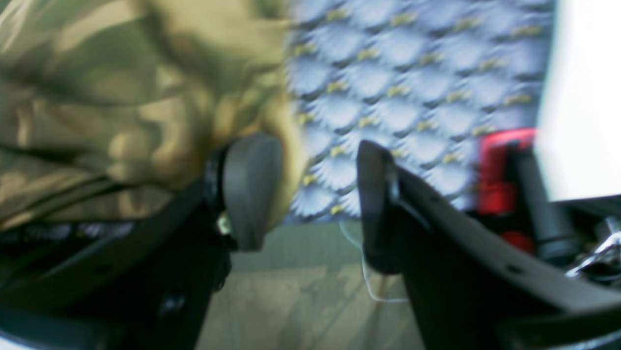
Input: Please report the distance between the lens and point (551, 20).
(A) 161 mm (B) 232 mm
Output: A
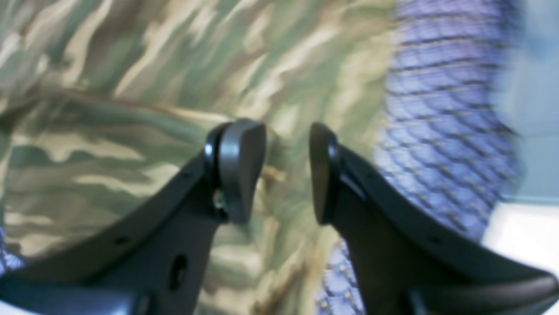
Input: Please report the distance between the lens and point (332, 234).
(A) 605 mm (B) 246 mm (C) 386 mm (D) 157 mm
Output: B
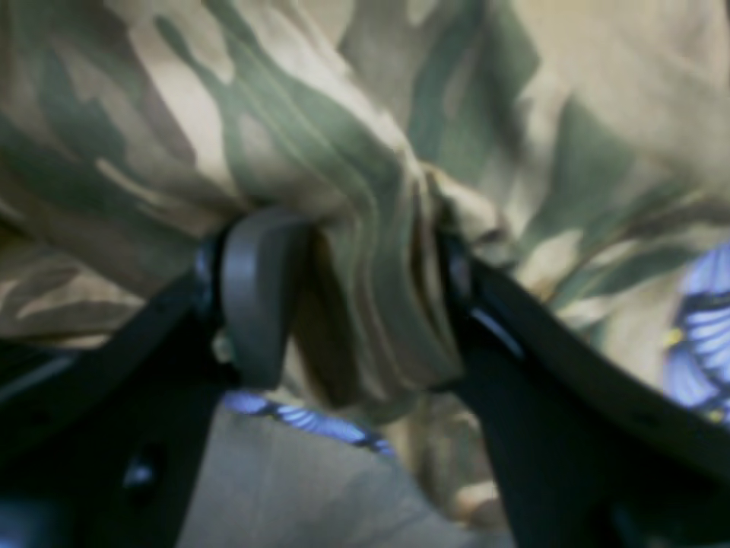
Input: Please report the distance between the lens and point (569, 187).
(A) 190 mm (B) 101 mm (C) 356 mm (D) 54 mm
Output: B
